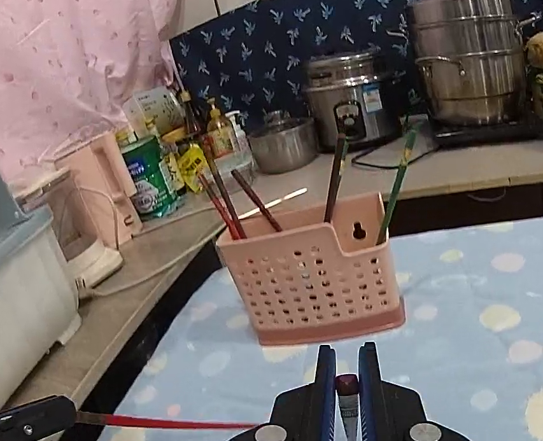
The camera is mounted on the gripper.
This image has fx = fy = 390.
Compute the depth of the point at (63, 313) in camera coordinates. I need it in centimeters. Roughly 51.7 centimeters.
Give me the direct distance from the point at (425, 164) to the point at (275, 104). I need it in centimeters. Around 70.4 centimeters, point to point.
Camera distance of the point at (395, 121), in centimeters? The point at (395, 121) sits about 101.7 centimeters away.
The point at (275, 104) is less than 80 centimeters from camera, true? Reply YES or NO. NO
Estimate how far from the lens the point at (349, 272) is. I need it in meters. Close to 0.410 meters.
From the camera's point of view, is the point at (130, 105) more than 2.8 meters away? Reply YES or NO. NO
